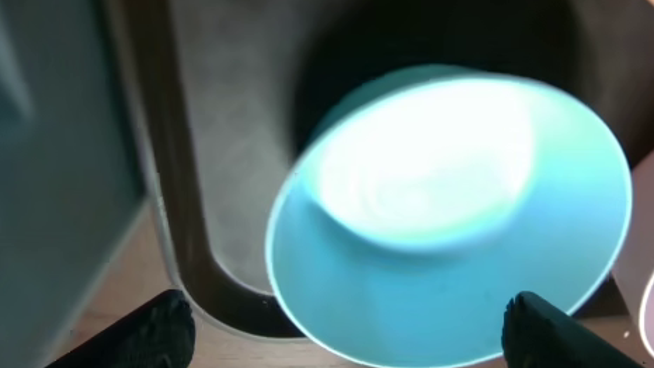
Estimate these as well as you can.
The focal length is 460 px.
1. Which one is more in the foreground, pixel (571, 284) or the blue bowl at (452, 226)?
pixel (571, 284)
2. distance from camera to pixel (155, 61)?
15.3 centimetres
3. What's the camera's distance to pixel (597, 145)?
13.5 centimetres
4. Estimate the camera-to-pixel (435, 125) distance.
17.5 centimetres
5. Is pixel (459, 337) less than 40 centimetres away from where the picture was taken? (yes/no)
yes
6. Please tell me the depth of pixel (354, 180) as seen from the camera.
18.6 centimetres
